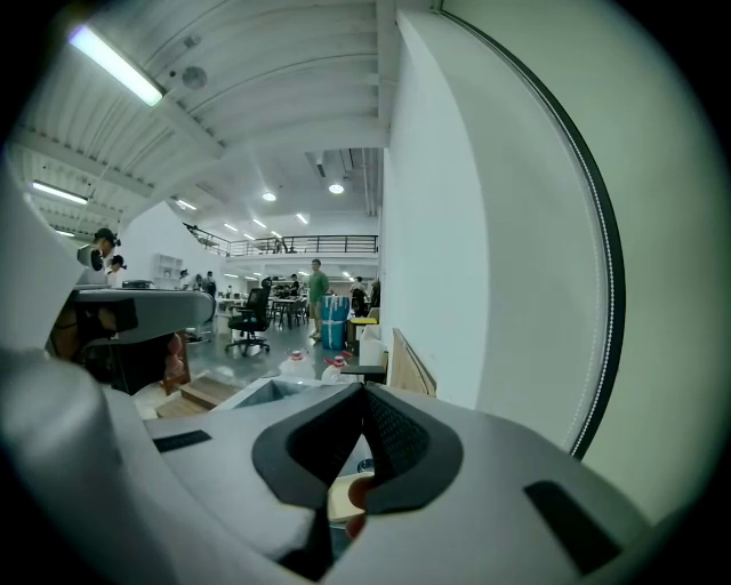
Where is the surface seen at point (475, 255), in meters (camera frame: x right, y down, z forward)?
(0.106, -0.037, 0.149)

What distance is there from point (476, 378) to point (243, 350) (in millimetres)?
2944

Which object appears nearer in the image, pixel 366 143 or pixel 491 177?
pixel 491 177

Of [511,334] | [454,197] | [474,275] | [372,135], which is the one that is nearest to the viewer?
[511,334]

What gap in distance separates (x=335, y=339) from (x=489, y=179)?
2766 mm

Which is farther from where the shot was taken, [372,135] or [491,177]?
[372,135]

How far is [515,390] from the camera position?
0.400ft

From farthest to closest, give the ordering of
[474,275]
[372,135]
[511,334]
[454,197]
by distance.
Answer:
[372,135], [454,197], [474,275], [511,334]

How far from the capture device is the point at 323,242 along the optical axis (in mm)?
5441

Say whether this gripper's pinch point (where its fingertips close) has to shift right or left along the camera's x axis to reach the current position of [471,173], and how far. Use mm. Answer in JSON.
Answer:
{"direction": "right", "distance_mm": 117}

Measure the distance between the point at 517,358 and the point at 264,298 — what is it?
2905 millimetres

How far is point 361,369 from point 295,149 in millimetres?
2234

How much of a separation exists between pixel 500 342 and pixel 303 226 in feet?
20.752

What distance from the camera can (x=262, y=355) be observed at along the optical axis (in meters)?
2.155

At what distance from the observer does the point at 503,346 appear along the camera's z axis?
0.407ft

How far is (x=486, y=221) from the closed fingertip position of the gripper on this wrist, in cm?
16.6

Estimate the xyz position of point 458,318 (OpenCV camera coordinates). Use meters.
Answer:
(0.109, 0.029, 0.188)

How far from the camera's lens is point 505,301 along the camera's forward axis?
0.126 m

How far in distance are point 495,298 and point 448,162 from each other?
0.677 feet

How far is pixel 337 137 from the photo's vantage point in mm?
1410

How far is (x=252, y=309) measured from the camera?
91.53 inches

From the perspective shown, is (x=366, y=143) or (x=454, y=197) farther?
(x=366, y=143)

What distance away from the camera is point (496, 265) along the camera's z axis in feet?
0.418

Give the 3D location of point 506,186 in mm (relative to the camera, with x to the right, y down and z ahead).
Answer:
(142, -108, 129)

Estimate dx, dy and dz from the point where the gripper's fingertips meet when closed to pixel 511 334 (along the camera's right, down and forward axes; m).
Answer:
(0.135, -0.017, 0.018)

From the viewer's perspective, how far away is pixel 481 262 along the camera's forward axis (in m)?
0.139
